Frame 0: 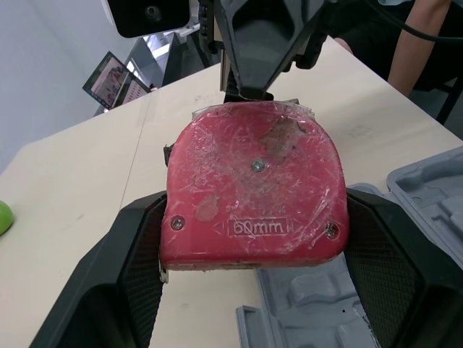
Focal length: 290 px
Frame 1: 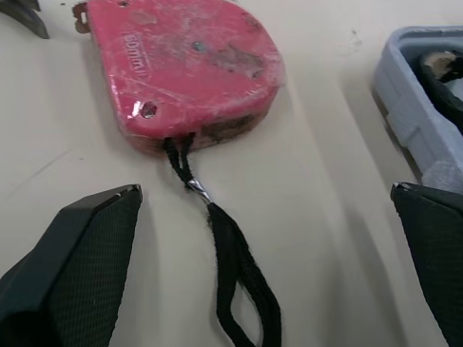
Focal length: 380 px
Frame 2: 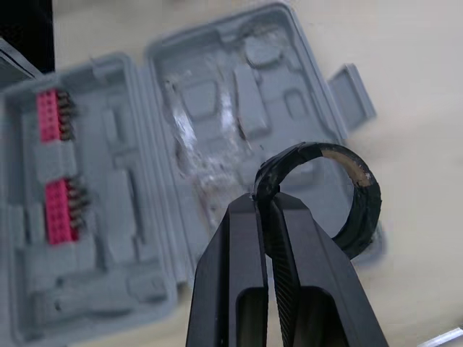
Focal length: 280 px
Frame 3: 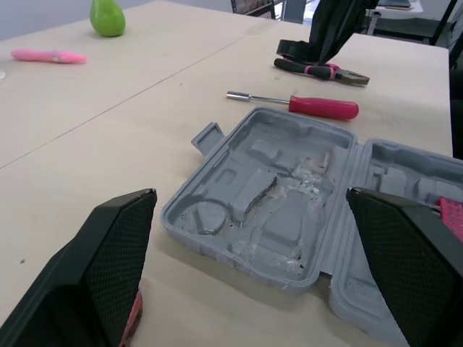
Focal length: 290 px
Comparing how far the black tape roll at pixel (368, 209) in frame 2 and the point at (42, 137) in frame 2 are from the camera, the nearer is the black tape roll at pixel (368, 209) in frame 2.
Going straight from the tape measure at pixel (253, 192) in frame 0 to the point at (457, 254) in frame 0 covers 18 centimeters.
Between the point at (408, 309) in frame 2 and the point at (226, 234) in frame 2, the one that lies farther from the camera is the point at (408, 309) in frame 2.
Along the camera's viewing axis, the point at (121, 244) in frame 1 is 9 centimeters out.
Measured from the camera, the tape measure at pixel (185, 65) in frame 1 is 11 centimeters away.
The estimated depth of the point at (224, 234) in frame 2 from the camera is 8 centimeters.
